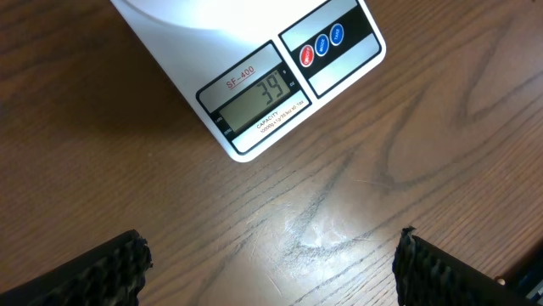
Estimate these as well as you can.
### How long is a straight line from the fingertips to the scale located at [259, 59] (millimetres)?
143mm

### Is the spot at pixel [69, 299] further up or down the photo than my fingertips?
down

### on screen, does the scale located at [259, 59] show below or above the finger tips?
above

